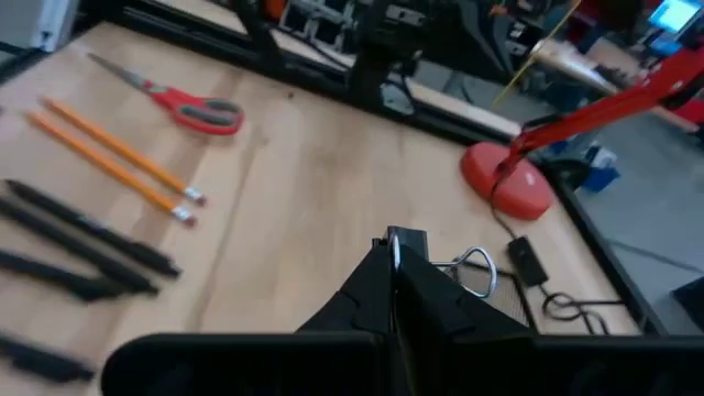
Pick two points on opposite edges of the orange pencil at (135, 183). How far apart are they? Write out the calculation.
True size: about 17.8 cm
Endpoints: (29, 113), (195, 223)
Size in the image = sqrt((195 - 29)^2 + (223 - 113)^2) = 199 px
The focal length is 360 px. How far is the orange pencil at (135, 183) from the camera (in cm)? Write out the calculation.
Depth = focal length * true size / size in the image = 360 * 17.8 / 199 = 32.2 cm
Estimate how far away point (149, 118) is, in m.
0.36
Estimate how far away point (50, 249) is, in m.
0.24
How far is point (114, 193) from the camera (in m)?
0.29
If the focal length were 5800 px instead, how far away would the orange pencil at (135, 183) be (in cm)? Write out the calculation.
Depth = focal length * true size / size in the image = 5800 * 17.8 / 199 = 518.8 cm
